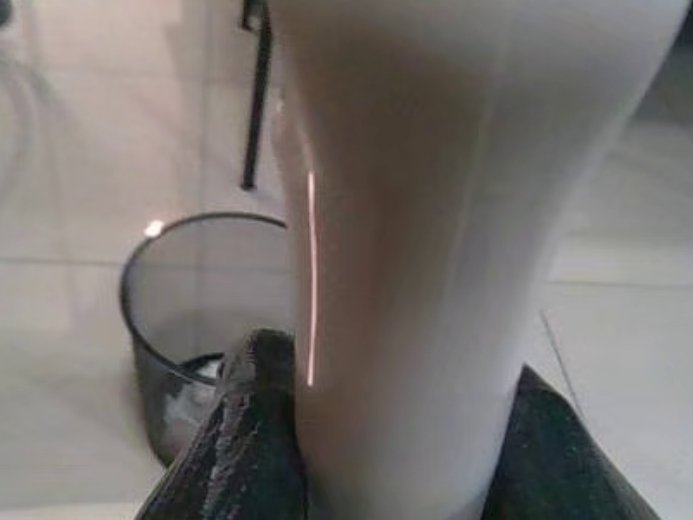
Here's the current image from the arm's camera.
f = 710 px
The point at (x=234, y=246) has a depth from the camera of 80.3cm.
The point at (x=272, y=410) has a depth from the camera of 7.1cm.
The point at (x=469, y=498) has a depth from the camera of 6.6cm.
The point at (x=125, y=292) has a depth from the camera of 68.1cm.
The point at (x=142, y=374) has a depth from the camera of 71.0cm.
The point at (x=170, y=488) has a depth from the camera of 6.4cm.
